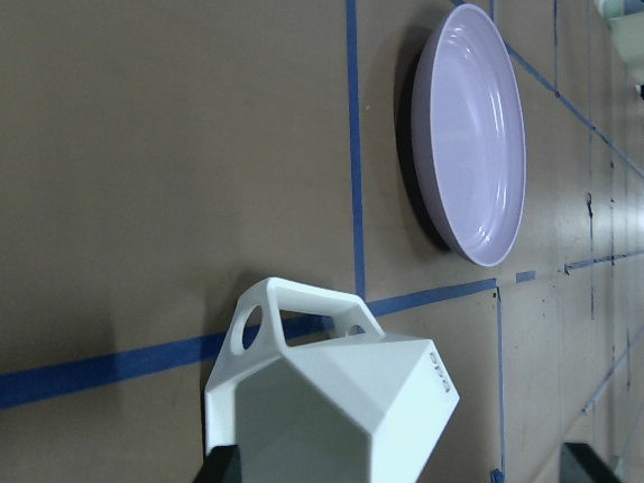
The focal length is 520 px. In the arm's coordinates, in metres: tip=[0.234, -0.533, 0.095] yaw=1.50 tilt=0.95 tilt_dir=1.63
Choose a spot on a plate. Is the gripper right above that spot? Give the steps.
Plate: pixel (467, 120)
Where the gripper would land: (352, 438)
Gap right in the picture ≈ 0.258 m
Gap up in the picture ≈ 0.174 m
Picture right, in the arm's axes = (cos(yaw), sin(yaw)) = (cos(1.50), sin(1.50)) = (0.071, 0.997)
Picture up, in the arm's axes = (-sin(yaw), cos(yaw)) = (-0.997, 0.071)
Move = gap right · picture right + gap up · picture up = 0.258 · (0.071, 0.997) + 0.174 · (-0.997, 0.071) = (-0.155, 0.270) m
New position = tip + move = (0.234, -0.533) + (-0.155, 0.270) = (0.079, -0.263) m
Length of the move = √((-0.155)² + 0.270²) = 0.311 m
Lined up (within 0.02 m)? 0.311 ≥ 0.02, so no
